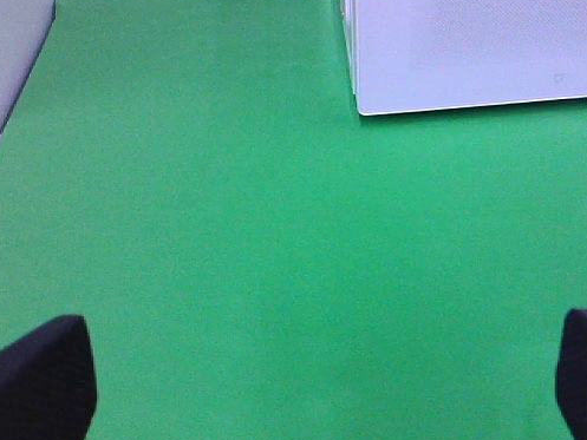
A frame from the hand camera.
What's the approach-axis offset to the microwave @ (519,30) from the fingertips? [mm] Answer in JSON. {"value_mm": 408}
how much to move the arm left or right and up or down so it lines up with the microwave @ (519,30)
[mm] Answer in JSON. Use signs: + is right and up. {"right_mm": 166, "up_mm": 34}
